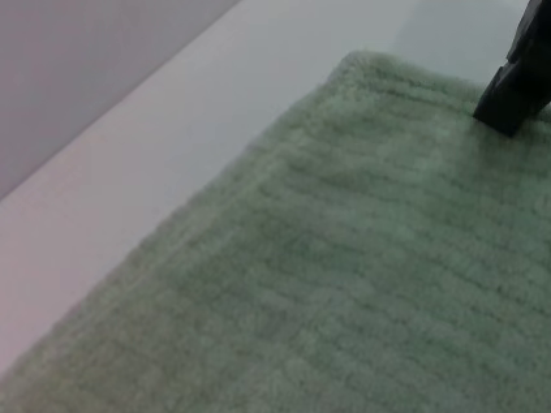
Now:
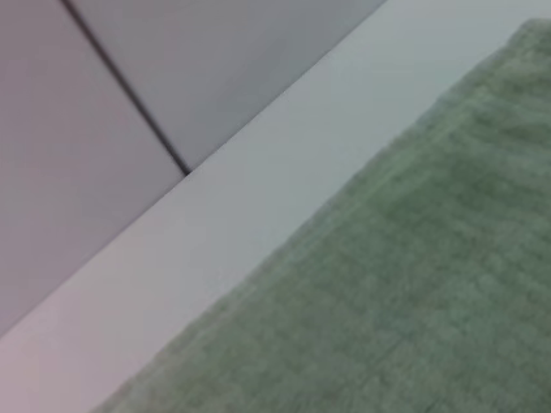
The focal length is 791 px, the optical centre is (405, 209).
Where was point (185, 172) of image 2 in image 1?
out of view
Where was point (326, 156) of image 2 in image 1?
[111, 220]
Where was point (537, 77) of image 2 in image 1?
[359, 117]
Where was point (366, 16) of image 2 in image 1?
[170, 54]
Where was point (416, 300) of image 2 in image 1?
[207, 397]
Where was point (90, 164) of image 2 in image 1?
out of view
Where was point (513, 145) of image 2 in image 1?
[332, 195]
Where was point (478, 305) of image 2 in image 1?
[284, 398]
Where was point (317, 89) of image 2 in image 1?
[106, 139]
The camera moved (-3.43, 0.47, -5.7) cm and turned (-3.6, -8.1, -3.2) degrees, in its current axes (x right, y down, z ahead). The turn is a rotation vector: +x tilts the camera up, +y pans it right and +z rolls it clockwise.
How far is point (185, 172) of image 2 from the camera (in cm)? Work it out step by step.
Match in image 1: out of view, so can't triangulate
Estimated depth ~ 43.6 cm
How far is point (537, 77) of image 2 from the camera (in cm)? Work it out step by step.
Match in image 1: (359, 117)
Lens distortion: small
Without the rotation = (359, 117) rotated by (3.6, 8.1, 3.2) degrees = (478, 67)
Disparity in x = 478 - 537 = -59 px
Pixels from centre = 478 - 405 = 73 px
Depth = (focal length * move right - pixels from centre * move ahead) / disparity = (791 * (-3.43) - 73 * (-5.7)) / (-59) = (-2713.13 - (-416.1)) / (-59) = -2297.03 / (-59) = 38.9 cm
